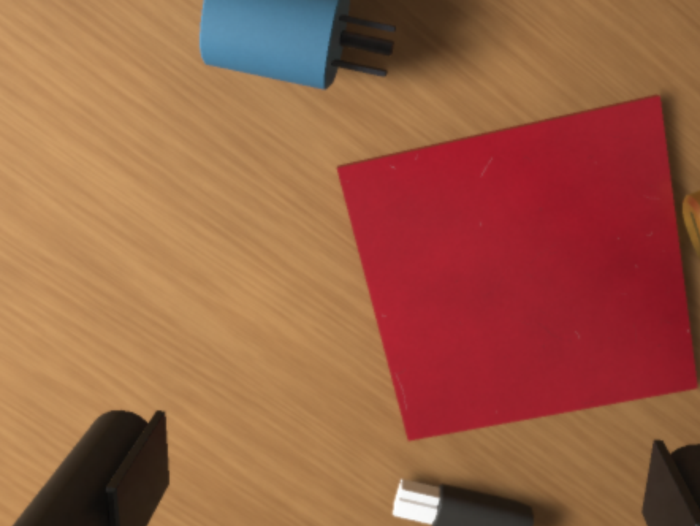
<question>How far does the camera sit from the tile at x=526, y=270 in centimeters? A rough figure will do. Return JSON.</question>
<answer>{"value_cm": 26}</answer>
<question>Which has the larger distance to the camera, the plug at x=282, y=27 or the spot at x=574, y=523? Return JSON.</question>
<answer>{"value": "spot at x=574, y=523"}</answer>
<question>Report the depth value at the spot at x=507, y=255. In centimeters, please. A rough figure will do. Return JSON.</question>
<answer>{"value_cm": 26}</answer>
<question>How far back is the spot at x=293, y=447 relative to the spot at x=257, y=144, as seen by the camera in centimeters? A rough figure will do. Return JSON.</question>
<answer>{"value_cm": 4}</answer>
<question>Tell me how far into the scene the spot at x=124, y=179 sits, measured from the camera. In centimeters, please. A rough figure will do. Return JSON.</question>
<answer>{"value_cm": 26}</answer>
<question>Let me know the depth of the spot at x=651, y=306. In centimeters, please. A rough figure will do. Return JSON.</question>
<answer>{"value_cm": 26}</answer>
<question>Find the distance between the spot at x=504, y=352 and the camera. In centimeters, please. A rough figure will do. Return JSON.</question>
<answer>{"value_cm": 27}</answer>
